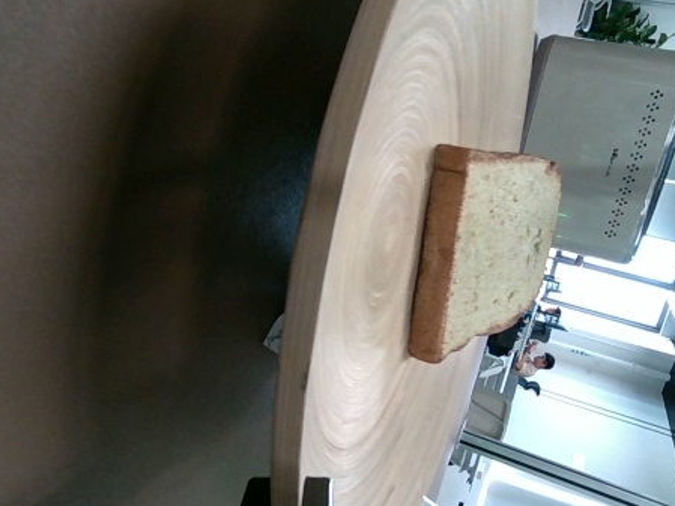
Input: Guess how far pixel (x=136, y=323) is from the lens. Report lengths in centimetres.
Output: Maybe 14.7 cm.
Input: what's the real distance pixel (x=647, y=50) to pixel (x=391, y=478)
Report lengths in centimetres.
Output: It comes to 58.0 cm.
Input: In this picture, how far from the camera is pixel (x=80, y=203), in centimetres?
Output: Around 12.1 cm.
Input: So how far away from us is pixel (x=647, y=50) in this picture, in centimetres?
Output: Estimated at 62.9 cm.
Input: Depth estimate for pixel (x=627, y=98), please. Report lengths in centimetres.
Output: 63.2 cm, roughly.
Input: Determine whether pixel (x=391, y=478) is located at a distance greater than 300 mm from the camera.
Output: No.
